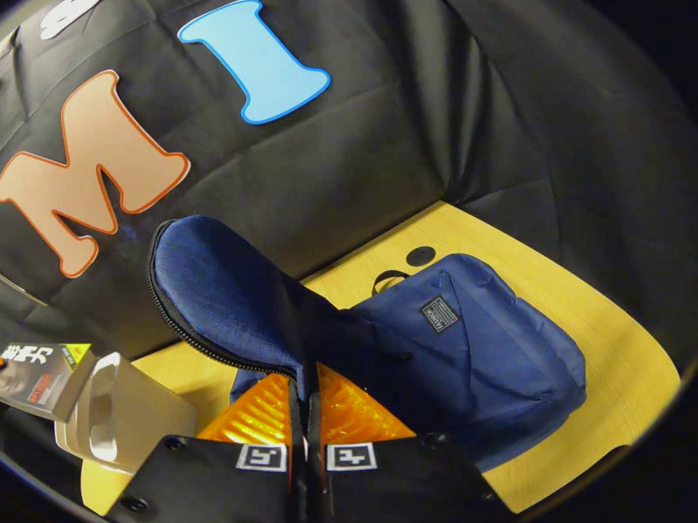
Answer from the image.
From the camera's point of view, is point x=386, y=166 or point x=244, y=145 farther away? point x=386, y=166
Point x=124, y=349 vs point x=243, y=49: is the first one nearer the camera? Reply YES or NO. NO.
i need the depth for point x=532, y=281
Report lengths in millimeters. Leave out the unit. 359
What is the depth value of point x=176, y=428, in millimeters? Leave out the unit. 321
Checking: how far is point x=231, y=168 from my camera right now, in millimeters? Leave out the unit. 423
